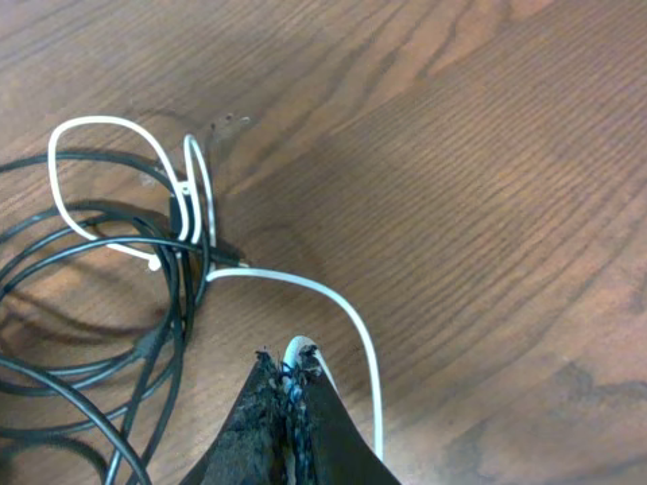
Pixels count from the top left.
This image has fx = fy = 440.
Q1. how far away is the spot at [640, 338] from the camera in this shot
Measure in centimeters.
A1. Estimated at 23.8 cm.

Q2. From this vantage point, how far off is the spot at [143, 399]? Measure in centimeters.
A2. It's 23.6 cm away.

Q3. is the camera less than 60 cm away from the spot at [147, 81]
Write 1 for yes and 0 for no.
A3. 1

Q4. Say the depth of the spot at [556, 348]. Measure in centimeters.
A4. It's 23.7 cm away.

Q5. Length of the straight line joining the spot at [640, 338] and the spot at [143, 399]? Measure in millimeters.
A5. Somewhere around 264 mm.

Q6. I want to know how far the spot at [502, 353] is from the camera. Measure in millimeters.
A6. Estimated at 238 mm.

